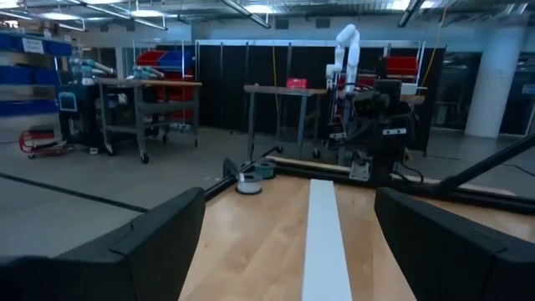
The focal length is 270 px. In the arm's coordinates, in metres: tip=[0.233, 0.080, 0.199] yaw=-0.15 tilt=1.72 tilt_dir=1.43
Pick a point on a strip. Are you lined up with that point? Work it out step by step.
Strip: at (326, 277)
Spot straight below the gripper: below the picture
Error right in the picture ≈ 0.073 m
Error up in the picture ≈ 0.198 m
Picture right, in the arm's axes = (cos(yaw), sin(yaw)) = (cos(-0.15), sin(-0.15)) = (0.989, -0.149)
Picture up, in the arm's axes = (-sin(yaw), cos(yaw)) = (0.149, 0.989)
Move = error right × picture right + error up × picture up = 0.073 × (0.989, -0.149) + 0.198 × (0.149, 0.989) = (0.102, 0.185) m
Target = tip + move = (0.233, 0.080) + (0.102, 0.185) = (0.335, 0.265) m
Length of the move = √(0.102² + 0.185²) = 0.211 m
Lined up (within 0.02 m)? 0.211 ≥ 0.02, so no
